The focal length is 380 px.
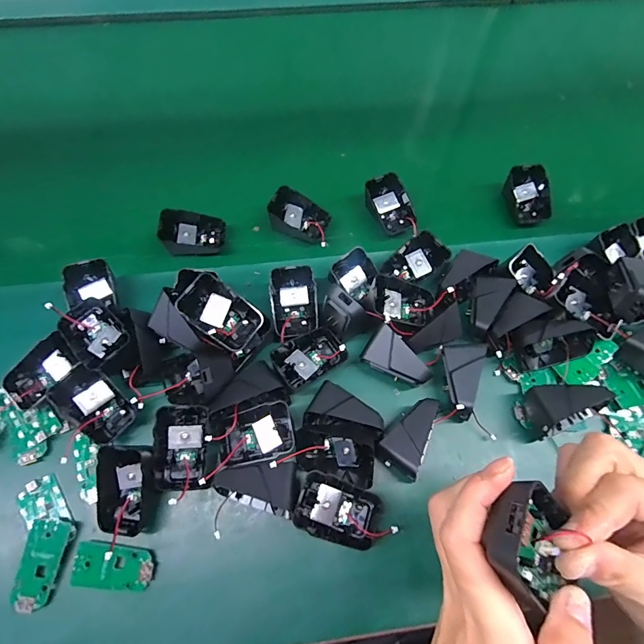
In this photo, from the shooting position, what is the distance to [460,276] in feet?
1.335

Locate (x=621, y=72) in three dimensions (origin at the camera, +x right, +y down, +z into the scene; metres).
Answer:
(0.470, -0.391, 0.599)

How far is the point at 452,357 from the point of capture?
35.5cm

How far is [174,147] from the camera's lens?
0.610 metres

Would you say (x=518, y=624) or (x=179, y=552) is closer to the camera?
(x=518, y=624)

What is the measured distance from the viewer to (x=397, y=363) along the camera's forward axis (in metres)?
0.347

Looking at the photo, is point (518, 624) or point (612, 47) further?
point (612, 47)

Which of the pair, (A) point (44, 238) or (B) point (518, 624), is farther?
(A) point (44, 238)

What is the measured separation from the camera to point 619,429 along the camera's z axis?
1.183 feet

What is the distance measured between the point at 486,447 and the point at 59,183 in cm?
62.1

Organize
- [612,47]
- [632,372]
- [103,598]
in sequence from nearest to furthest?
1. [103,598]
2. [632,372]
3. [612,47]

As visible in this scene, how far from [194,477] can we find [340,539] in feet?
0.434

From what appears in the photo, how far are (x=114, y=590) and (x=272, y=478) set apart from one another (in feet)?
0.500

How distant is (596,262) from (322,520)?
1.188 ft

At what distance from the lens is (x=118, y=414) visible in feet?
1.158

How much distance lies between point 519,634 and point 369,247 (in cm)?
36.7

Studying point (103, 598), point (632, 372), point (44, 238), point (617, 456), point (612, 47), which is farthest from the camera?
point (612, 47)

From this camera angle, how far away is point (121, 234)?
584mm

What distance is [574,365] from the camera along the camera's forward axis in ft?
1.214

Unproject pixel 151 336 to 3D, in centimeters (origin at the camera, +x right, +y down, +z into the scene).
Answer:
(-15.9, 1.4, 35.4)

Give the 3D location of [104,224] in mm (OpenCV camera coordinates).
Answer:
(-323, -144, 566)

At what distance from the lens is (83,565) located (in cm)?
30.7

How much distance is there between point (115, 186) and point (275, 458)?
48.9 centimetres
